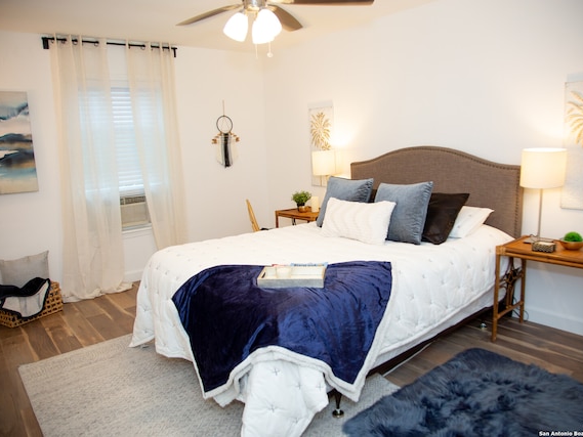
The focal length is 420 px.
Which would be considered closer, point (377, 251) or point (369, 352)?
point (369, 352)

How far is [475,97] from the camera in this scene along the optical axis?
333 centimetres

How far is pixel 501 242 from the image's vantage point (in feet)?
10.1

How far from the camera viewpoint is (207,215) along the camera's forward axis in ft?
16.9

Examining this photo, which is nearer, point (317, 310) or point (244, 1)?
point (317, 310)

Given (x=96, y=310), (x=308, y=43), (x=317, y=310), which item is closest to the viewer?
(x=317, y=310)

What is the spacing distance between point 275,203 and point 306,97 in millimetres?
1452

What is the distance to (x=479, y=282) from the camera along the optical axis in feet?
9.53

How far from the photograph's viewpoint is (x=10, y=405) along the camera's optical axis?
2.46m

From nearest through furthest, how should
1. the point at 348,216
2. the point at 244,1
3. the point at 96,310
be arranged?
the point at 244,1
the point at 348,216
the point at 96,310

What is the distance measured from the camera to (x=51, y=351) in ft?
10.2

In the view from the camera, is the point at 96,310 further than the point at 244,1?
Yes

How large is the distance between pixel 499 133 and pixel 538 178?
617 millimetres

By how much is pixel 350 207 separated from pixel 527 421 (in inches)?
72.2

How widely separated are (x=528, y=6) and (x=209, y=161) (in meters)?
3.51

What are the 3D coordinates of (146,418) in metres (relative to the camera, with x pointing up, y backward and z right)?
(-1.07, -2.27, -0.78)

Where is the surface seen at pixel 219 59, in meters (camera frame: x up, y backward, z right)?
(1.89, -5.04, -0.85)

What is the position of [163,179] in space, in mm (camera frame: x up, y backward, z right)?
(428, -4671, -1405)

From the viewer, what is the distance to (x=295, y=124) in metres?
5.09

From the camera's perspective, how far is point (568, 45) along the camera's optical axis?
280 centimetres

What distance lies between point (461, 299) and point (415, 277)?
520 mm

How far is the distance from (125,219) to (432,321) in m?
3.41

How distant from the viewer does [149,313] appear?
2.92m
